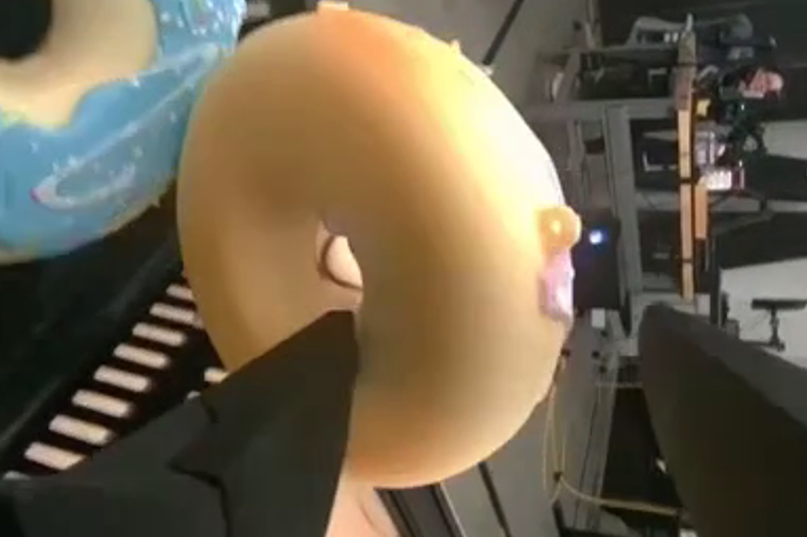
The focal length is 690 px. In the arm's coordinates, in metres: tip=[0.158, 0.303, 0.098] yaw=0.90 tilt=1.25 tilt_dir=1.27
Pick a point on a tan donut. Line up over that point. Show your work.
Tan donut: at (378, 245)
Going straight down, the gripper lands at: (35, 311)
Offset right in the picture ~ -0.015 m (as if seen from straight overhead; perspective puts the point's pixel right of the landing spot)
Offset up in the picture ~ 0.016 m
Picture right, in the arm's axes = (cos(yaw), sin(yaw)) = (cos(0.90), sin(0.90)) = (0.622, 0.783)
Picture up, in the arm's axes = (-sin(yaw), cos(yaw)) = (-0.783, 0.622)
Move = offset right * picture right + offset up * picture up = -0.015 * (0.622, 0.783) + 0.016 * (-0.783, 0.622) = (-0.022, -0.002) m
Target = tip + move = (0.158, 0.303) + (-0.022, -0.002) = (0.136, 0.301) m
Distance to move = sqrt((-0.022)**2 + (-0.002)**2) = 0.022 m
Lined up before the move (within 0.02 m)? 0.022 >= 0.02, so no
